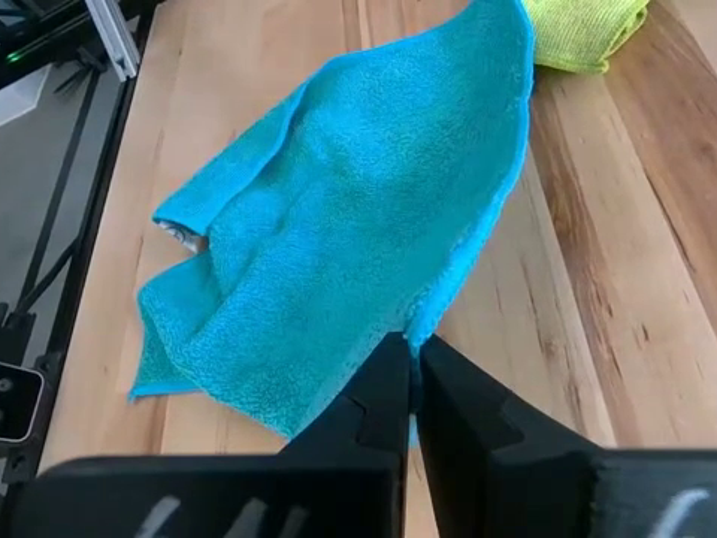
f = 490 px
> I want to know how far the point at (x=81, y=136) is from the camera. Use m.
Estimated at 2.132 m.
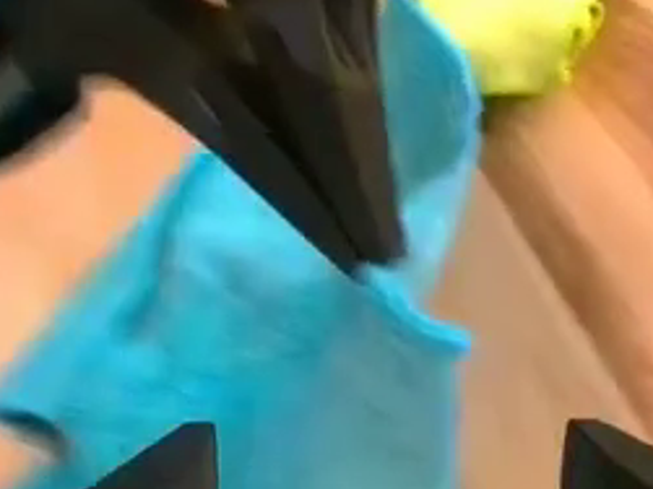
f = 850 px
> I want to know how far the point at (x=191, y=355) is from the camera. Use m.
Estimated at 0.325 m.
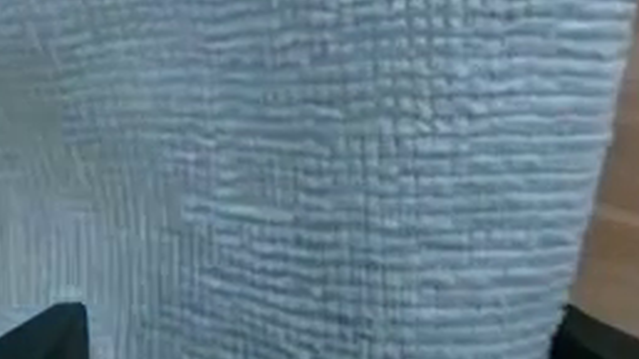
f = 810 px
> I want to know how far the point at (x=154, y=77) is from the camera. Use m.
Estimated at 0.105 m.
